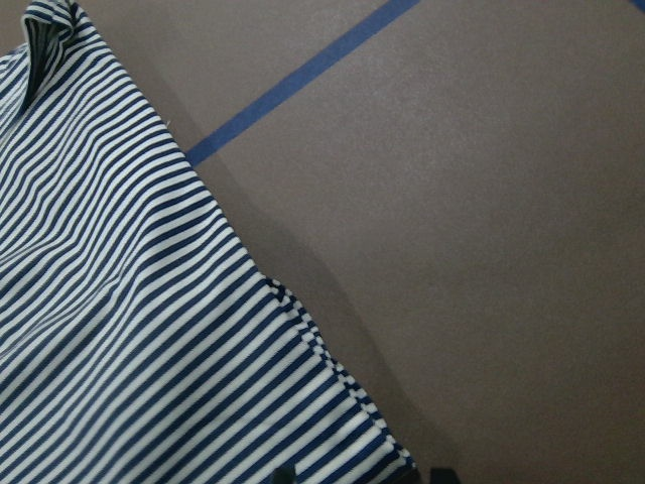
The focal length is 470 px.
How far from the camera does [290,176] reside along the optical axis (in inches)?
8.02

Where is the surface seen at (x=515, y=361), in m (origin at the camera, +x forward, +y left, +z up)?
(0.160, -0.066, -0.042)

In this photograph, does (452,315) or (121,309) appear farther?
(121,309)

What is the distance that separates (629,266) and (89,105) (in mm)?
245

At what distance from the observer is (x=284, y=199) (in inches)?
7.95

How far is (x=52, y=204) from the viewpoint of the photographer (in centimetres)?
23.1

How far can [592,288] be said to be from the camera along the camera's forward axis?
15.9 centimetres

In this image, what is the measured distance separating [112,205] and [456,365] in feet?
0.53

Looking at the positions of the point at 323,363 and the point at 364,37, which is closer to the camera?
the point at 323,363

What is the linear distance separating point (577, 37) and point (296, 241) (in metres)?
0.14

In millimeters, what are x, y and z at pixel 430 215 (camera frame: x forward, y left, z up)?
(181, -42, 10)

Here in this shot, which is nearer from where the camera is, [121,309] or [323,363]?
[323,363]

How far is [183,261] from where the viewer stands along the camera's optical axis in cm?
18.7

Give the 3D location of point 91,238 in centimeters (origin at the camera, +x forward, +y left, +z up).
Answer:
(21.6, 10.8, 0.1)

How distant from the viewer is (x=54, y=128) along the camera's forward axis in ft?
0.78

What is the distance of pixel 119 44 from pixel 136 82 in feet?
0.10

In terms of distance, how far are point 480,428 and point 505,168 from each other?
0.09 meters

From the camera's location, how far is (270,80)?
22.0 centimetres

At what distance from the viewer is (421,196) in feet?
0.60

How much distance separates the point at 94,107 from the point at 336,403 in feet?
0.60

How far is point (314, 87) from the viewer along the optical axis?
21.1cm
